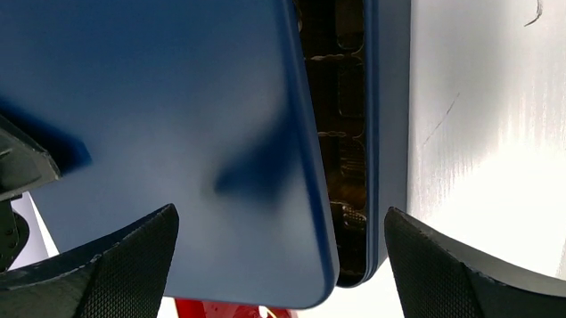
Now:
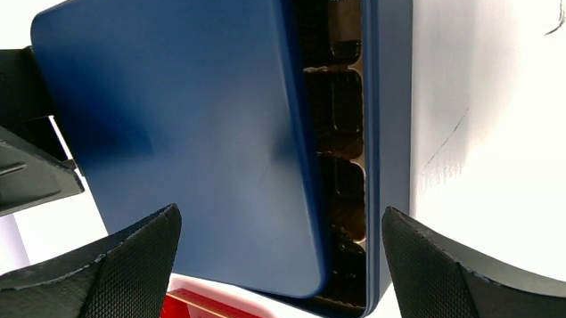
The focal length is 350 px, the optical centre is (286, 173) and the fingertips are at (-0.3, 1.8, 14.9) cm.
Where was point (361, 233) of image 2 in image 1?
[362, 205]
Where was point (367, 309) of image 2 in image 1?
[366, 275]
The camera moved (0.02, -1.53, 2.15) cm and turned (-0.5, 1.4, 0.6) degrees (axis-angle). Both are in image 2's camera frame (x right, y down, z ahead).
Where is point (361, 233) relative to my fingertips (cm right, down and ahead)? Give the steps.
In image 1: (362, 205)
Lens distortion: small
Corrected for the turn = (362, 205) rotated by (0.5, -1.4, -0.6) degrees = (353, 201)
Shift in y = 201 - 233 = -32 px
Pixels from centre = 201 - 173 = 28 px
Depth = (focal length * move down - pixels from centre * move ahead) / shift = (350 * (-1.53) - 28 * 2.15) / (-32) = (-535.5 - 60.2) / (-32) = -595.7 / (-32) = 18.6 cm
Right of the camera = (x - centre x) * depth / focal length = (361 - 286) * 18.6 / 350 = 4.0 cm
Down from the camera = (y - centre y) * depth / focal length = (233 - 173) * 18.6 / 350 = 3.2 cm
Offset = (right, down, depth) - fingertips = (4.0, 3.2, 18.6) - (-0.3, 1.8, 14.9) = (4.3, 1.4, 3.7) cm
If I closed now, would that point be between the fingertips? no
